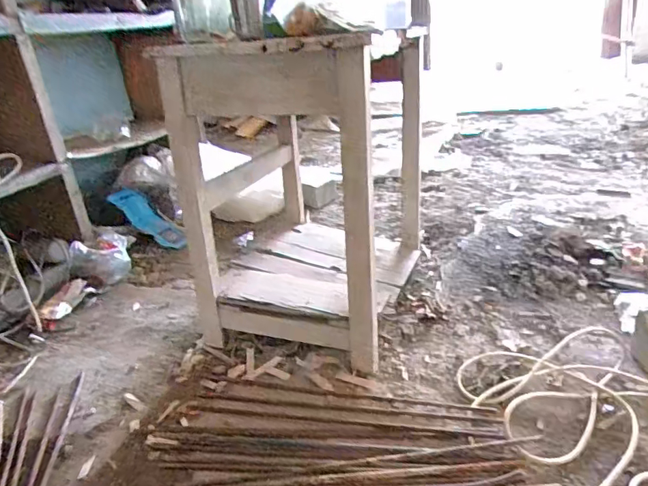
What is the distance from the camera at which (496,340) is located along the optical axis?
1208 mm

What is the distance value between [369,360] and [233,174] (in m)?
0.57

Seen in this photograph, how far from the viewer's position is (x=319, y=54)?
89.8 centimetres

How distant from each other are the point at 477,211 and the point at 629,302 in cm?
75.6

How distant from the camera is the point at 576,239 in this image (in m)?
1.60

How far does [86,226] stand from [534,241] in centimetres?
153.8

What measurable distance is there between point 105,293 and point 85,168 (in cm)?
45.8

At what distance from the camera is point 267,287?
1.25 metres

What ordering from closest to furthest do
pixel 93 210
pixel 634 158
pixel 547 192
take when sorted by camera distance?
pixel 93 210
pixel 547 192
pixel 634 158

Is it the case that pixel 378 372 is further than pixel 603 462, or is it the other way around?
pixel 378 372

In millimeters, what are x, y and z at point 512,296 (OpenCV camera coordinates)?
(522, 148, 1373)

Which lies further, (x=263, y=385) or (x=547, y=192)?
(x=547, y=192)

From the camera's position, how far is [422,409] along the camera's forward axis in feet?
3.31

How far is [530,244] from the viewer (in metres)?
1.60

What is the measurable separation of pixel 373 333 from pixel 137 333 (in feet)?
2.29

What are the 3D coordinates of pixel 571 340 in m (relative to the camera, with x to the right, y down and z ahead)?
(0.581, 0.230, 1.165)

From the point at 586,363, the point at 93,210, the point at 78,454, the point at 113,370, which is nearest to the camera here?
the point at 78,454

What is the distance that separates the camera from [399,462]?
0.89 meters

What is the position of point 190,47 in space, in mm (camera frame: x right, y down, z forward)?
(-263, -385, 974)

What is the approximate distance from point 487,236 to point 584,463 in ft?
3.15

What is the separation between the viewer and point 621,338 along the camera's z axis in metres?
1.15

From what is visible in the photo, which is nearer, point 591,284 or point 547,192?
point 591,284

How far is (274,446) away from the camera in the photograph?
95.9 cm
